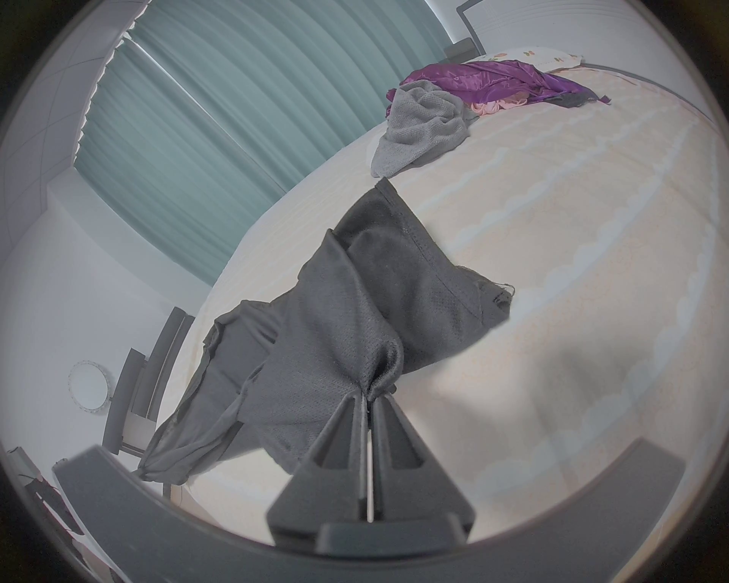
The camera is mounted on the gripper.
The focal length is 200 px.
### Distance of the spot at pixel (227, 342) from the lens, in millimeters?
323 mm

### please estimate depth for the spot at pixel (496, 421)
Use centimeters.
7.6 cm

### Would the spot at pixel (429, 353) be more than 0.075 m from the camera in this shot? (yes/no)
Yes

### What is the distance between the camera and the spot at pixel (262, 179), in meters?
1.328 m

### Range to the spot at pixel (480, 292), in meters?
0.107 m

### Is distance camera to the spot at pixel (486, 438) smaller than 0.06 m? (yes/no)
No

